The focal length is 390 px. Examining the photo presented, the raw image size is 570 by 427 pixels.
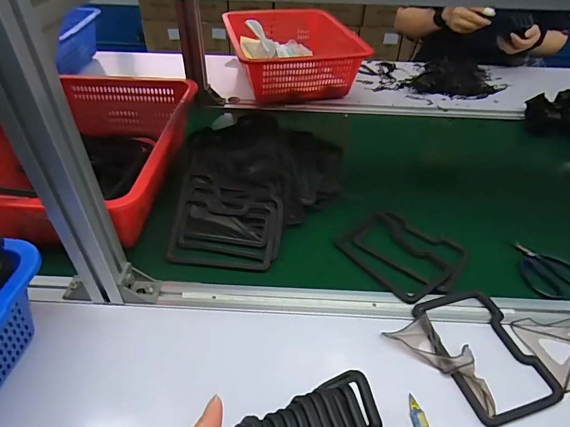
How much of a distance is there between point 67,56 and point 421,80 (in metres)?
0.884

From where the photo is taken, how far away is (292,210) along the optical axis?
597 millimetres

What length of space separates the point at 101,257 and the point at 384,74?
0.880 m

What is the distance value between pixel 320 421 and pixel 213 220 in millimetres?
340

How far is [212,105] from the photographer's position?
0.895m

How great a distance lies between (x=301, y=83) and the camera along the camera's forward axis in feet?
2.891

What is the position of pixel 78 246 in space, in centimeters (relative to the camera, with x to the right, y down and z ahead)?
(-22.6, 3.6, 41.8)

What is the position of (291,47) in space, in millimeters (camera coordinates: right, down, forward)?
(18, -468, 1083)

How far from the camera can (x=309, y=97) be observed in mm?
906

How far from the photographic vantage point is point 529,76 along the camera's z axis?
1.014 meters

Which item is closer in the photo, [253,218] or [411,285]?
[411,285]

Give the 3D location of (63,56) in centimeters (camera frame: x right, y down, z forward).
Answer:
(-54.9, -38.9, 94.2)

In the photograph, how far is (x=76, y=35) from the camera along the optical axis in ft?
3.144

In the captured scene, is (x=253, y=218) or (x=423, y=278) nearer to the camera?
(x=423, y=278)

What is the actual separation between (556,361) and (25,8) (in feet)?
2.038

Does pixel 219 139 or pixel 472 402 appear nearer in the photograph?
pixel 472 402

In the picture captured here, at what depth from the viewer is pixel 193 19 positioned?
2.530ft

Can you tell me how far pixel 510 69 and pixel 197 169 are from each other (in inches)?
38.02

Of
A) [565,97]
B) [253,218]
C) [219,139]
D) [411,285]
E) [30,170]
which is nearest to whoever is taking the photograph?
[30,170]

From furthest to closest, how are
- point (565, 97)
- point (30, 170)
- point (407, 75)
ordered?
point (407, 75)
point (565, 97)
point (30, 170)

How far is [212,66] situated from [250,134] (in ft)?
1.624

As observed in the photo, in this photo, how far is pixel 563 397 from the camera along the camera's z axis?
42.1 centimetres

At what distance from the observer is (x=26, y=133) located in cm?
32.5
